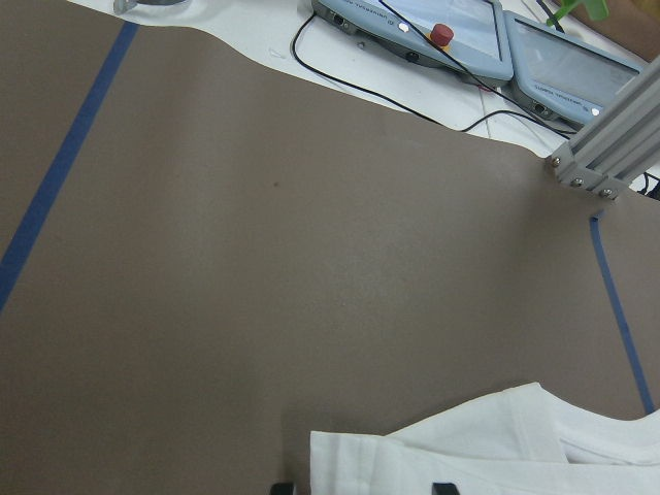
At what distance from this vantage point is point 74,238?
24.8 cm

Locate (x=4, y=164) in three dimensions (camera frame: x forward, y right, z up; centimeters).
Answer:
(25.6, -17.5, 4.6)

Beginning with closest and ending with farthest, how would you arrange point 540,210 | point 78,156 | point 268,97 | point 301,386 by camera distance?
point 301,386, point 78,156, point 268,97, point 540,210

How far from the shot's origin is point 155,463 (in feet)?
0.68

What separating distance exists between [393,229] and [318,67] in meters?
0.33

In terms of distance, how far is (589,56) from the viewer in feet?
2.67

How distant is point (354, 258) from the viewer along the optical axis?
30.6 centimetres

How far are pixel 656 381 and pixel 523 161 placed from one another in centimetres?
20.3

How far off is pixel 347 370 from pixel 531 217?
22.2cm

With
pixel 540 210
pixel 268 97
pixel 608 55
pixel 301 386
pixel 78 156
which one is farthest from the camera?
pixel 608 55

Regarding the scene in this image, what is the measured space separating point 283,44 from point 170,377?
0.47 meters

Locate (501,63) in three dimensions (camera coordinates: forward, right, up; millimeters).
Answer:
(678, 242, 264)

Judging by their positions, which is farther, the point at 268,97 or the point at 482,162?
the point at 482,162

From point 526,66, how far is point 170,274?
25.36 inches

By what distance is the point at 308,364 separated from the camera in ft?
0.84

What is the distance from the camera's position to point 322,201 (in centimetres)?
32.2

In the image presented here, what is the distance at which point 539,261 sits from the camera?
36.7cm

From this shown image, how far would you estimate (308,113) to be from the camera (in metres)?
0.36

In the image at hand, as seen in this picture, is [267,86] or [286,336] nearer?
[286,336]

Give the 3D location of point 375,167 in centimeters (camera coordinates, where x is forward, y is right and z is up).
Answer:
(35.8, 3.4, 6.2)

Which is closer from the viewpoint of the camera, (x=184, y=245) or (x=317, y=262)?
(x=184, y=245)

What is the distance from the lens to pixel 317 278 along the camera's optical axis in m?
0.29

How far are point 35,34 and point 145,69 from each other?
2.77 inches
